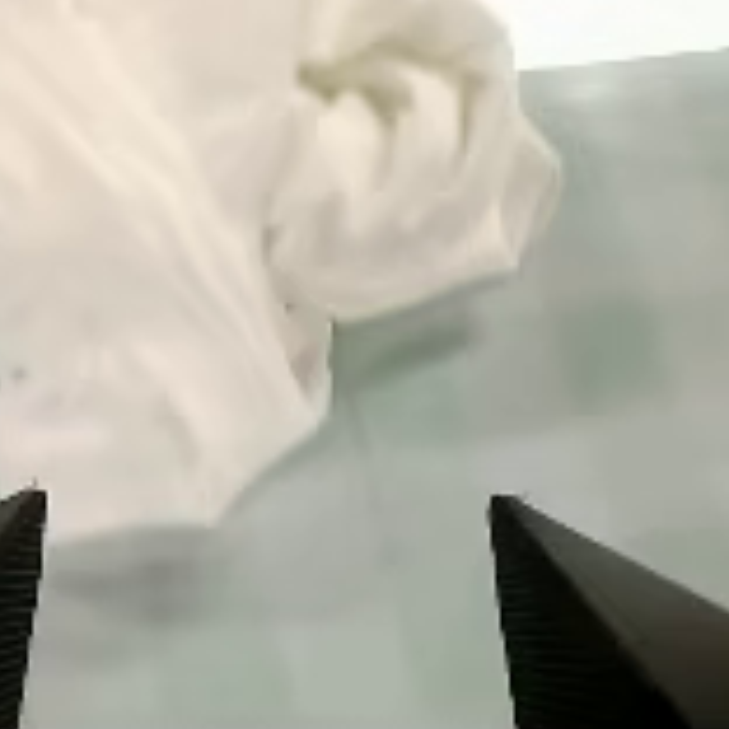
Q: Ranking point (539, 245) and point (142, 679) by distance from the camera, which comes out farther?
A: point (539, 245)
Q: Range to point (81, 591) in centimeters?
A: 33.7
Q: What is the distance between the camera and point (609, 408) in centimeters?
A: 38.4
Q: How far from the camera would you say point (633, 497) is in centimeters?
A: 37.3
